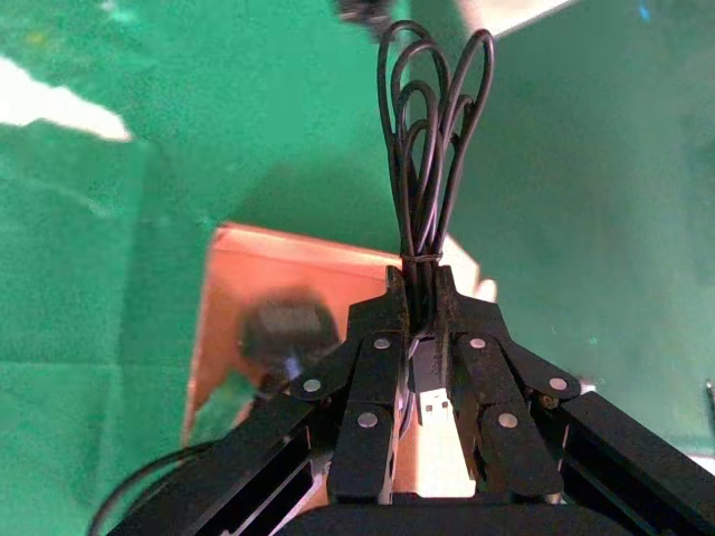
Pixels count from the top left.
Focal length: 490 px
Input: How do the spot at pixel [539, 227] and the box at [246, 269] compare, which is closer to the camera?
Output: The box at [246, 269].
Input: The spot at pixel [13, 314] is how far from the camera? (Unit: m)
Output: It's about 0.343 m away.
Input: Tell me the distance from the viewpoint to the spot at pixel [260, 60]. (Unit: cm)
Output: Roughly 48.9 cm.
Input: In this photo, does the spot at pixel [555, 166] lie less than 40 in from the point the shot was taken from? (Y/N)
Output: Y
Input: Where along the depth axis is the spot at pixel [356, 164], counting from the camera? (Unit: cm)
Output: Its depth is about 51.2 cm.
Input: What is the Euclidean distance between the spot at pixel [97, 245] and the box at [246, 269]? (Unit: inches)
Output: 4.4 in
